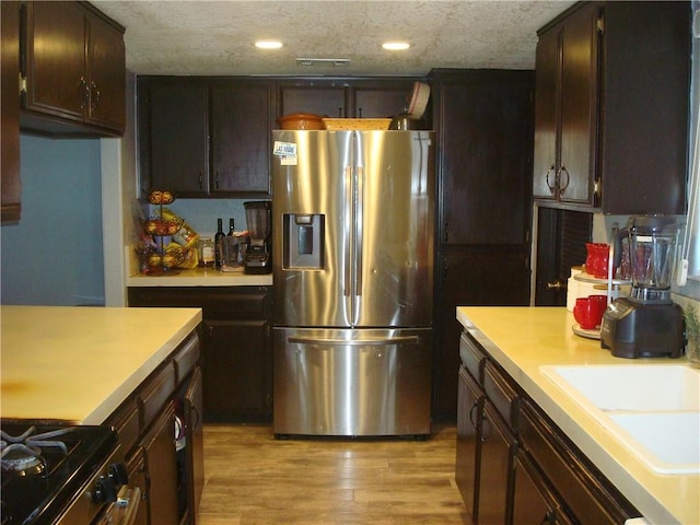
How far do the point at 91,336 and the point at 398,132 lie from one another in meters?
1.94

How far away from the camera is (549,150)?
2.75m

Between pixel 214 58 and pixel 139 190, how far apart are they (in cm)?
100

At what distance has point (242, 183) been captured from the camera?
4086mm

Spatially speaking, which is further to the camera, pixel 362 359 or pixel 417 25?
pixel 362 359

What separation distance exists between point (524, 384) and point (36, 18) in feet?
6.14

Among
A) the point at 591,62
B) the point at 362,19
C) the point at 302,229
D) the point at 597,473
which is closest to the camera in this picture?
the point at 597,473

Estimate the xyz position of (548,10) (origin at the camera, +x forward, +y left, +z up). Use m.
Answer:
(2.59, -0.76, 0.97)

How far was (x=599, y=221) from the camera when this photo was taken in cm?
293

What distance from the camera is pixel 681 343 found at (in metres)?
2.13

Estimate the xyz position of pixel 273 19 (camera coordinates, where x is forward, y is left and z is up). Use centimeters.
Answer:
(275, 31, 99)

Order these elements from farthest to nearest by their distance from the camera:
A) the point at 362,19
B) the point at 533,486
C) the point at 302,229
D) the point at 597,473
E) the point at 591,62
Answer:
1. the point at 302,229
2. the point at 362,19
3. the point at 591,62
4. the point at 533,486
5. the point at 597,473

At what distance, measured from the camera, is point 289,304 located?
3.68 m

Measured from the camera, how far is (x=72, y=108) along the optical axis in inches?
94.0

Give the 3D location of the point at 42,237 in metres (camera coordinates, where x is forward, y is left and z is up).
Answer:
(3.97, 1.82, 0.15)

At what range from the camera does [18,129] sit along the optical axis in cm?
187

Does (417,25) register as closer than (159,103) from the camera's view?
Yes

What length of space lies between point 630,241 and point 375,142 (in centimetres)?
163

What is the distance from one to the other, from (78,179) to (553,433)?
3.24m

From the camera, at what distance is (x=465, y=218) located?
3.91 m

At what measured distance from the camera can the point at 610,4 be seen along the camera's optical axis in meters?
2.23

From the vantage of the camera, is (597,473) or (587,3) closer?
(597,473)

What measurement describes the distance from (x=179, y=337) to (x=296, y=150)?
1454 mm
